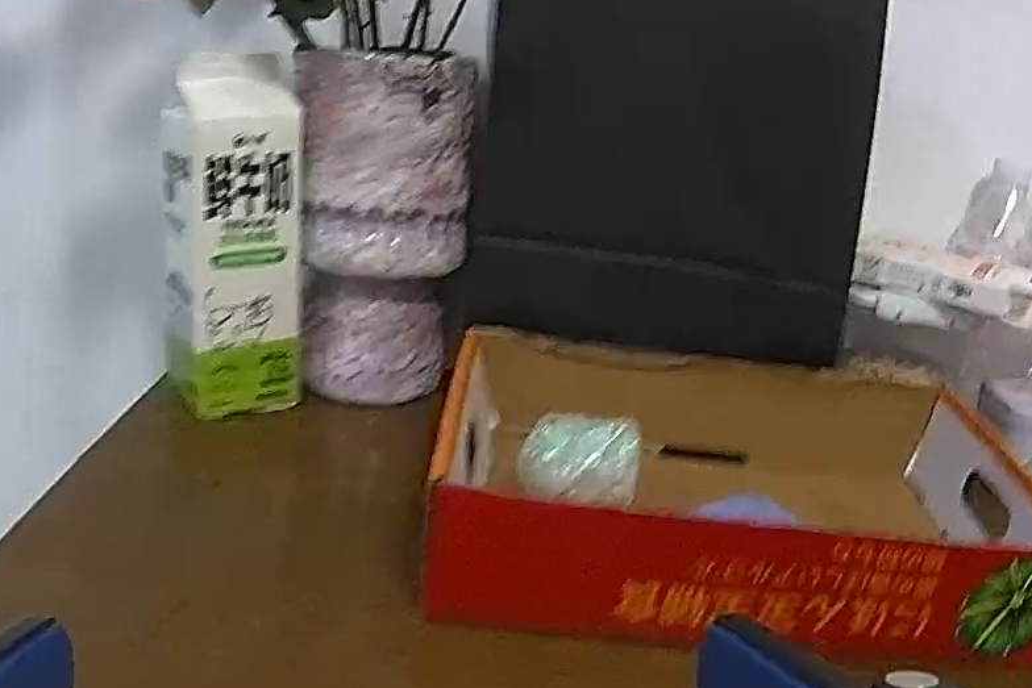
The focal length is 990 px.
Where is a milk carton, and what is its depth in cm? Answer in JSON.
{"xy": [233, 125], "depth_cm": 58.8}
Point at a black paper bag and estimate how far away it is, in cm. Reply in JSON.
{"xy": [671, 155], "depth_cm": 59.9}
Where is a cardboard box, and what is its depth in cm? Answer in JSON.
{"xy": [928, 553], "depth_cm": 39.2}
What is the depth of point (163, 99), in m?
0.755
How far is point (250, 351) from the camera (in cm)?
64.5
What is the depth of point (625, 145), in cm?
60.3
